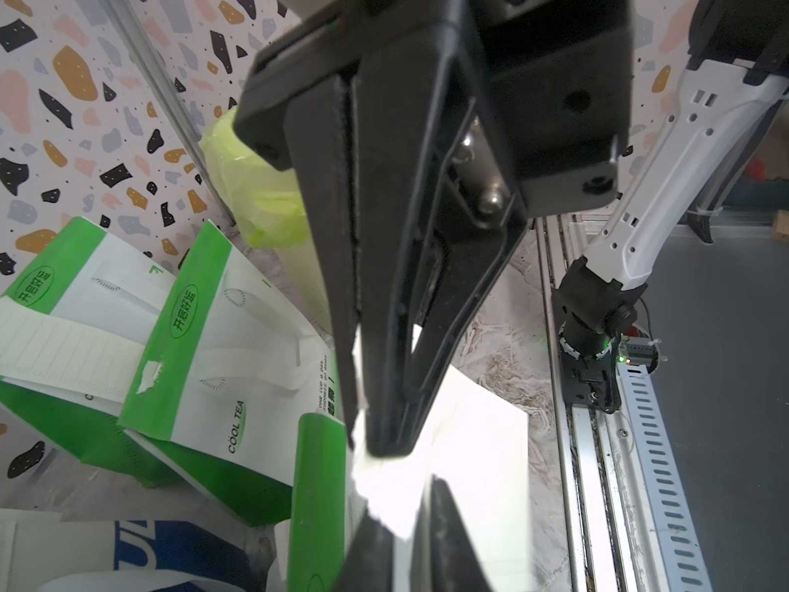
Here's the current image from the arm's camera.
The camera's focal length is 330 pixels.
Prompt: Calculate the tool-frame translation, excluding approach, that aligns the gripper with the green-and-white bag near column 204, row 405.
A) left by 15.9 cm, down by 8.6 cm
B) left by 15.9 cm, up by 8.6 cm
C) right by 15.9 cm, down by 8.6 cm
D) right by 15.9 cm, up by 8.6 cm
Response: A

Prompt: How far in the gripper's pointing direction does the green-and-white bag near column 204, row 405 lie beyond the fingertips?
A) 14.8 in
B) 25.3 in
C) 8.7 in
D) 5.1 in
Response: D

